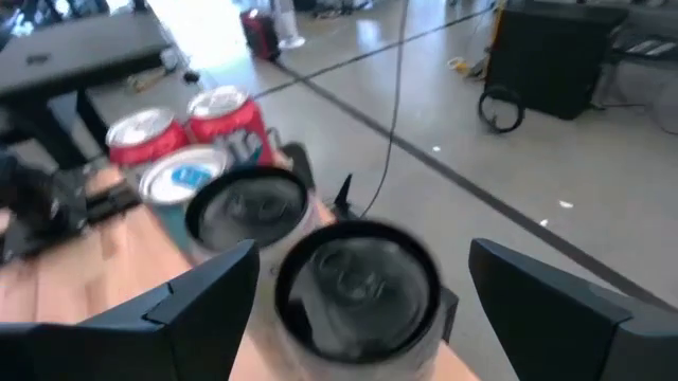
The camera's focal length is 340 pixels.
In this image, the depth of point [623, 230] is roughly 147.5 centimeters.
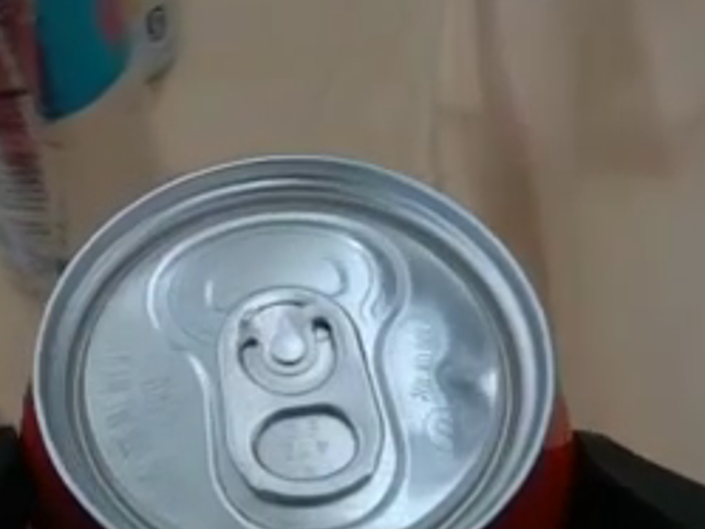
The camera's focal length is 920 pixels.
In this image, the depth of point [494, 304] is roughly 10.1 centimeters.
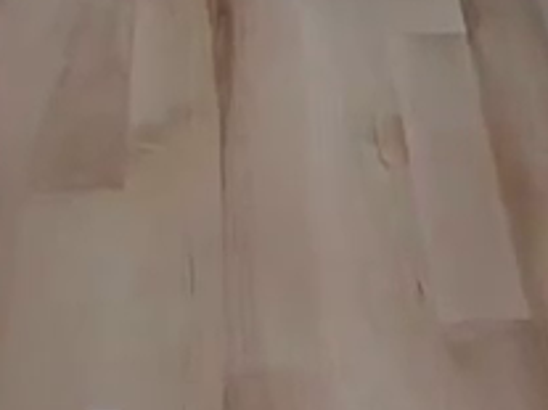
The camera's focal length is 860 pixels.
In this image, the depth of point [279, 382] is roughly 34.6 centimeters.
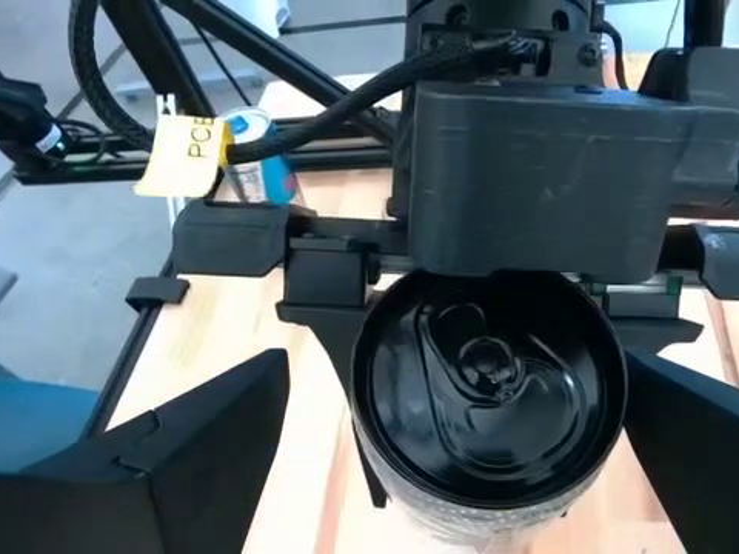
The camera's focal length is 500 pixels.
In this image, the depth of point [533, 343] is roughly 10.1 centimeters.
